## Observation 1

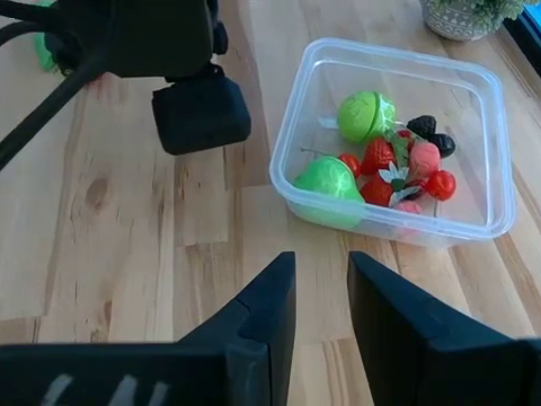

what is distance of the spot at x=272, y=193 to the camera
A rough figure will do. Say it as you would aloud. Twelve inches
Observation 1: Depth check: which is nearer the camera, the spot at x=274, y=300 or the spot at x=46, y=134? The spot at x=274, y=300
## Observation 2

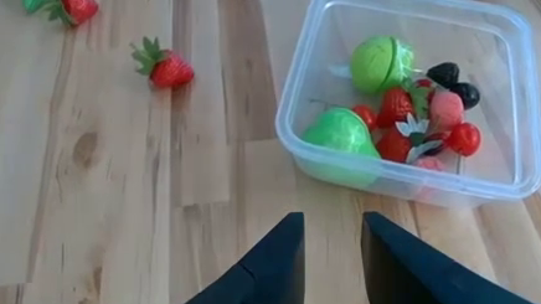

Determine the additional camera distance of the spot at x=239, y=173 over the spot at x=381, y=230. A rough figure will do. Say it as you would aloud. Eight inches
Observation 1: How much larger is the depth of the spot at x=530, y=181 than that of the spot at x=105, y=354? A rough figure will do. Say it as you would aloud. Twelve inches
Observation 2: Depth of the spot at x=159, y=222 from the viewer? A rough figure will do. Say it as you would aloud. Eleven inches
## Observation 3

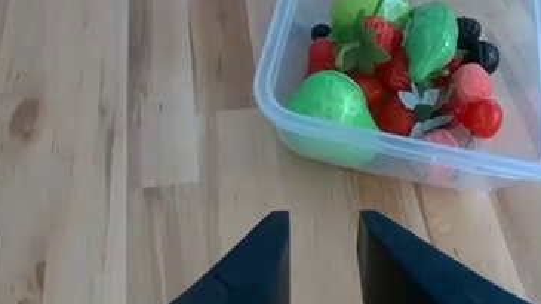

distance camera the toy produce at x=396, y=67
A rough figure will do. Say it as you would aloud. Twelve inches
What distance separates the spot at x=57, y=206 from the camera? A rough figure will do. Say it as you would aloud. Eleven inches
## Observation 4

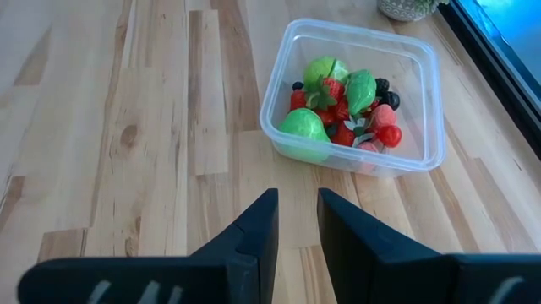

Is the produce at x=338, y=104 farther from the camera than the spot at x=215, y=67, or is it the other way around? The spot at x=215, y=67
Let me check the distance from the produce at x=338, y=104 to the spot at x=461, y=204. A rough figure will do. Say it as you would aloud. Seven inches
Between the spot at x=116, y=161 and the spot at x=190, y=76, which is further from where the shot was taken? The spot at x=190, y=76
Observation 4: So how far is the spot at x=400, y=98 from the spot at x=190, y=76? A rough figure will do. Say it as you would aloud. Eleven inches
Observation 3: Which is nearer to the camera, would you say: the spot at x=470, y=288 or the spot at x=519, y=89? The spot at x=470, y=288
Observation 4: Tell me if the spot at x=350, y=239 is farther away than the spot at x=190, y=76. No
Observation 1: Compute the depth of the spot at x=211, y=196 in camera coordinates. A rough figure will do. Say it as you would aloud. Twelve inches
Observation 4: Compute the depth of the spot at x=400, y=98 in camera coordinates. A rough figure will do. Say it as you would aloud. Fourteen inches
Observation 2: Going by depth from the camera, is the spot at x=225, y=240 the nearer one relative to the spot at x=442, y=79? Yes
